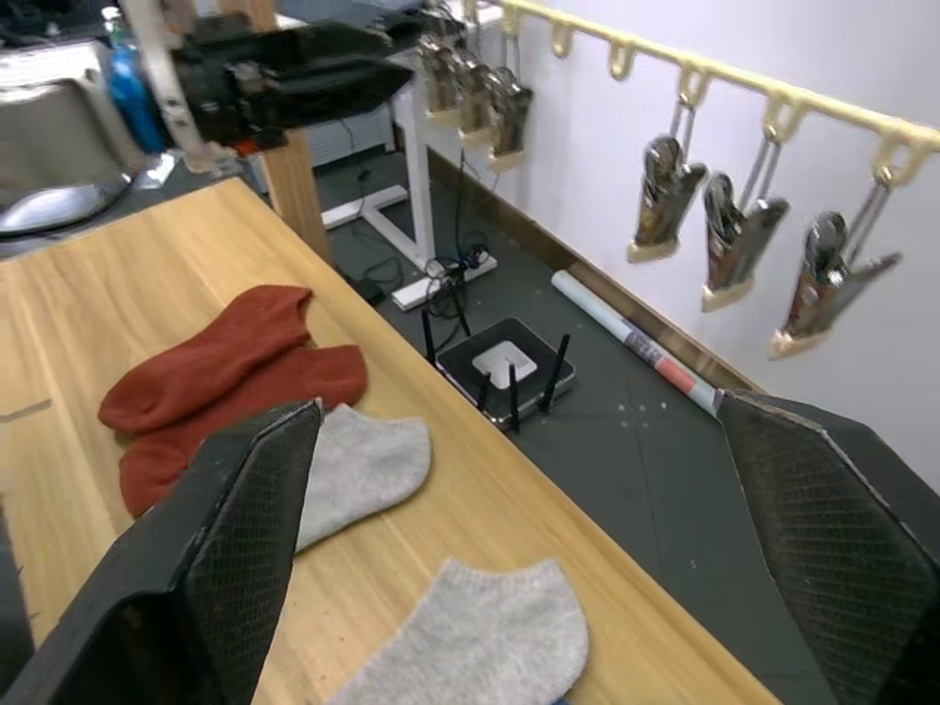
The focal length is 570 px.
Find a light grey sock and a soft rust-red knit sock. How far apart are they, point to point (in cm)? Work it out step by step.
Light grey sock: at (491, 638), depth ~ 29.6 cm
Soft rust-red knit sock: at (259, 326), depth ~ 46.6 cm
Offset across the image ~ 25.0 cm
Depth offset = 46.6 - 29.6 = 17.0 cm
Distance = sqrt(offset across the image**2 + depth offset**2) = sqrt(25.0**2 + 17.0**2) = 30.2 cm
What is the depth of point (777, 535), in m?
0.085
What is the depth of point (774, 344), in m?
0.221
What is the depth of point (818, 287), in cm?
20.9
